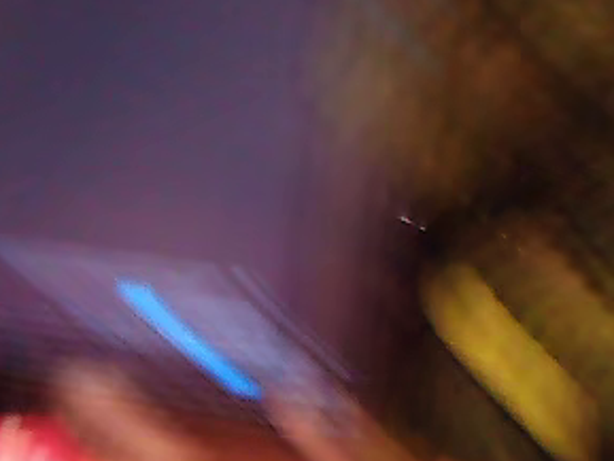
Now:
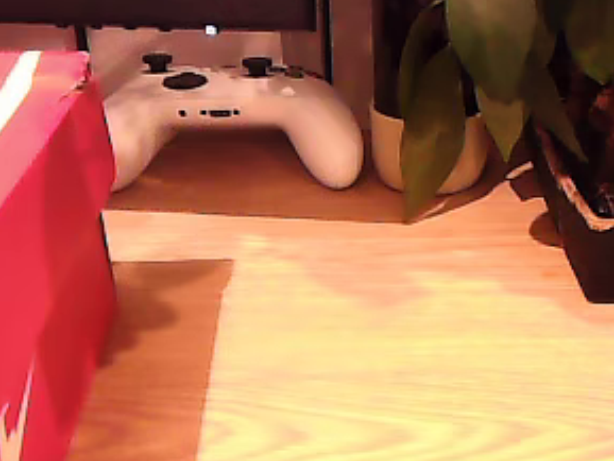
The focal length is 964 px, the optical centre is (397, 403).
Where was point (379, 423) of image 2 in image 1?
out of view
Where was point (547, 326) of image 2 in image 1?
out of view
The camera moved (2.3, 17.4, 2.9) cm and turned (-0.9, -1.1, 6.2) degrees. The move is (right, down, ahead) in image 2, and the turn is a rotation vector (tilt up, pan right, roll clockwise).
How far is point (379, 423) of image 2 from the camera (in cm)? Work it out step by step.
In image 1: out of view, so can't triangulate
Depth ≈ 37.2 cm
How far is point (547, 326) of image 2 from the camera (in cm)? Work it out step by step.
In image 1: out of view, so can't triangulate
Depth ≈ 43.0 cm
